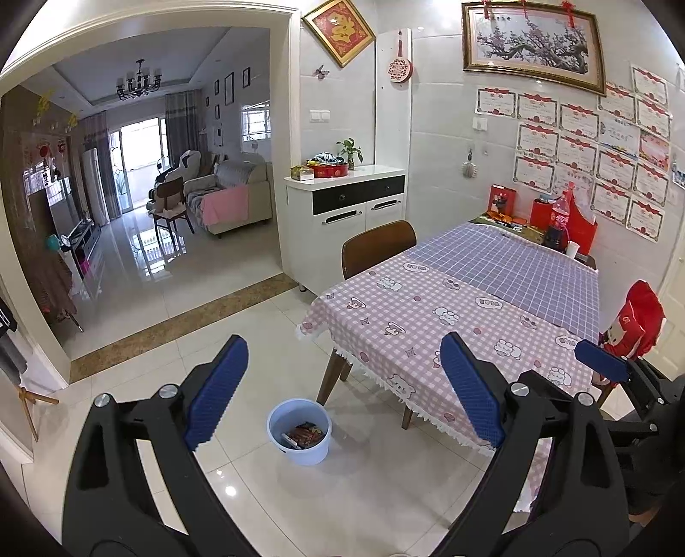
Relative to the camera, the surface at (423, 207) sits at a depth of 6.6 ft.
For the surface at (263, 127) versus the surface at (308, 220), closer to the camera is the surface at (308, 220).
Relative to the camera, the surface at (222, 261) sits at a depth of 8.2 ft.
